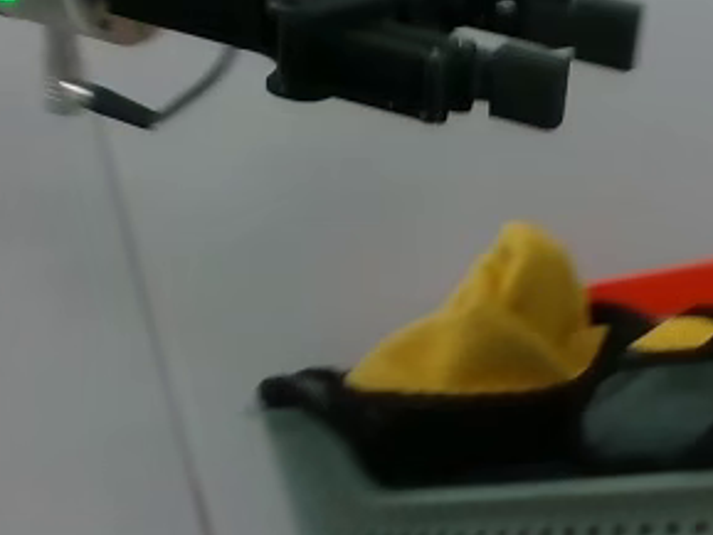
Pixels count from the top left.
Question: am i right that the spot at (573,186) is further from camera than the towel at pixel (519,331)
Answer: Yes.

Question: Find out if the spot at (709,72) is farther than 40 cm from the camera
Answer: Yes.

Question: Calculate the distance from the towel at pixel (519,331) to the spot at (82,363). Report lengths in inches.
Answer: 10.9 in.

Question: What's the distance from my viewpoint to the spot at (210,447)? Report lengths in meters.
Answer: 0.768 m.

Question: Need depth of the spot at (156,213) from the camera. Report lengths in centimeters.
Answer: 76.1 cm.

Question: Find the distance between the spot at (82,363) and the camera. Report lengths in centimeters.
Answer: 74.8 cm.

